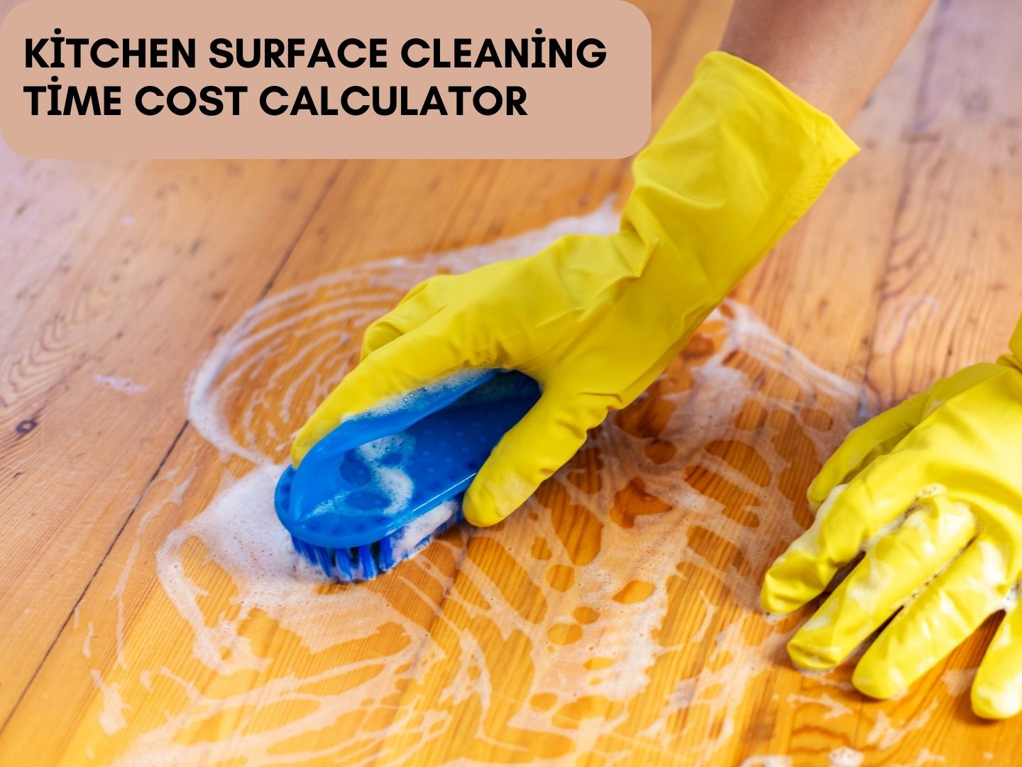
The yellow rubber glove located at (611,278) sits 77.8 cm from the camera.
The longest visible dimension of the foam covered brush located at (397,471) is 12.9 cm.
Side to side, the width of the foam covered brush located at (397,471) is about 6.3 cm.
